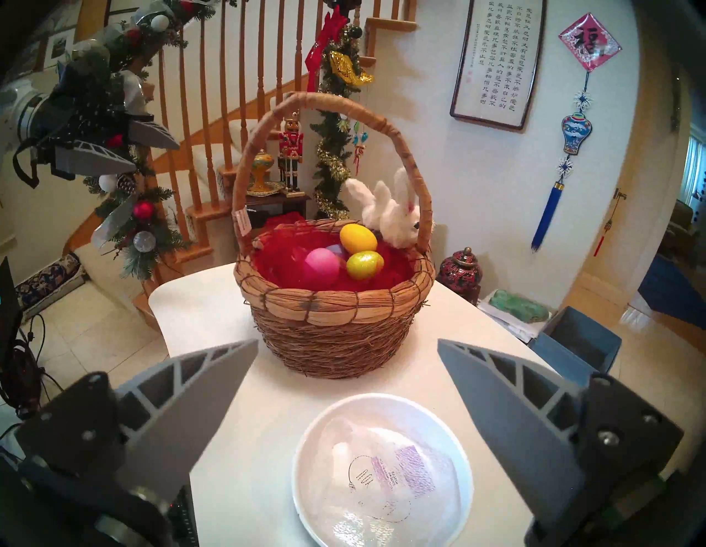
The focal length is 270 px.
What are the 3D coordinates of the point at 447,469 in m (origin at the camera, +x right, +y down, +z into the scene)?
(0.084, 0.168, 0.204)

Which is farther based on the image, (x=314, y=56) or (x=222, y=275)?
(x=314, y=56)

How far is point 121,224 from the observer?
0.815 meters

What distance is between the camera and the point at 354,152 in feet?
4.344

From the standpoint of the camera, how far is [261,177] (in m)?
1.215

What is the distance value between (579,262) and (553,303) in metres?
0.247

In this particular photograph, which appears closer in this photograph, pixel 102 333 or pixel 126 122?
pixel 126 122

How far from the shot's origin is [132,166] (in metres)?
0.219

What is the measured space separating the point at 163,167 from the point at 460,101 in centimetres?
144.2

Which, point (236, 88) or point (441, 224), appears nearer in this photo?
point (236, 88)

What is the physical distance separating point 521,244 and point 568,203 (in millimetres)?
294

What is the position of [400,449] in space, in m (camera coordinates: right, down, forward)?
(0.048, 0.164, 0.231)

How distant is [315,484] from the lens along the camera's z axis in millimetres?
186

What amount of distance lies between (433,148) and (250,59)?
101.7cm

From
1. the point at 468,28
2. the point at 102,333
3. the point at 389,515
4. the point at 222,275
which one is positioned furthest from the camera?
the point at 102,333

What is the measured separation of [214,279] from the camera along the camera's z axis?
1.552ft

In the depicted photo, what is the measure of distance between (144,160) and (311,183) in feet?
2.384

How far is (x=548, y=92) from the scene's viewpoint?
97.4 cm

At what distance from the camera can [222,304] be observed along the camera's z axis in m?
0.415

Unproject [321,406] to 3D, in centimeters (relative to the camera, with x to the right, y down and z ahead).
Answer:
(-2.8, 14.7, 28.3)

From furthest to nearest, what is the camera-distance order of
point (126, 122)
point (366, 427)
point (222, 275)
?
point (222, 275)
point (126, 122)
point (366, 427)

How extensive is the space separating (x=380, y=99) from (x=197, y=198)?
3.526ft

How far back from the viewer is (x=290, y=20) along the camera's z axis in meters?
1.127
